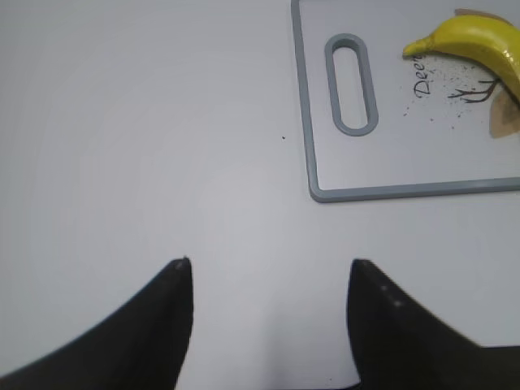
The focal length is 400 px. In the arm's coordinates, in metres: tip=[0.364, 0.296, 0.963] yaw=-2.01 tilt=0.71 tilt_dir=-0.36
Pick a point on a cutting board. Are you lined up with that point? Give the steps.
Cutting board: pixel (390, 191)
Spot straight below the gripper: (281, 314)
Gap right in the image: about 0.092 m
Gap up in the image: about 0.098 m
Image right, in the arm's axes = (cos(yaw), sin(yaw)) = (cos(-2.01), sin(-2.01)) = (-0.425, -0.905)
Image up, in the arm's axes = (-sin(yaw), cos(yaw)) = (0.905, -0.425)
Move = gap right * image right + gap up * image up = 0.092 * (-0.425, -0.905) + 0.098 * (0.905, -0.425) = (0.050, -0.125) m
Goal = tip + move = (0.364, 0.296) + (0.050, -0.125) = (0.414, 0.171) m
Distance to move = sqrt(0.050^2 + (-0.125)^2) = 0.135 m
Lined up (within 0.02 m)? 0.135 >= 0.02, so no
